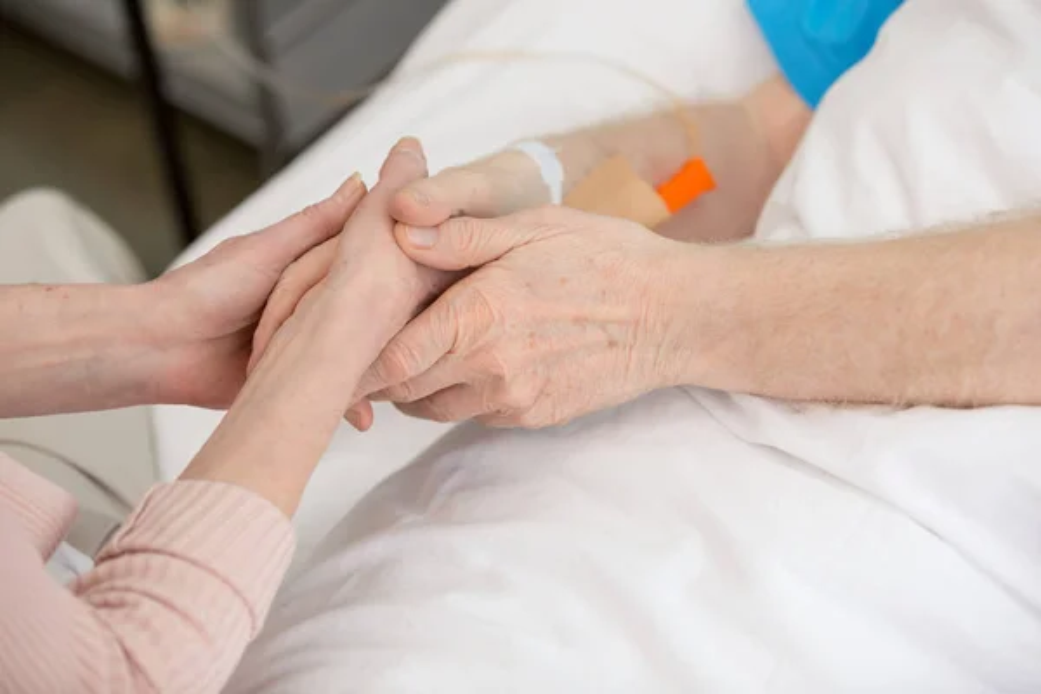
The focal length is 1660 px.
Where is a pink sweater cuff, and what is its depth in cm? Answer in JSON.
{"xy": [214, 536], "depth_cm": 81.1}
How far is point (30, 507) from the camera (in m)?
0.88
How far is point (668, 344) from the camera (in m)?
1.00
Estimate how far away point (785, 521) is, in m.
0.95
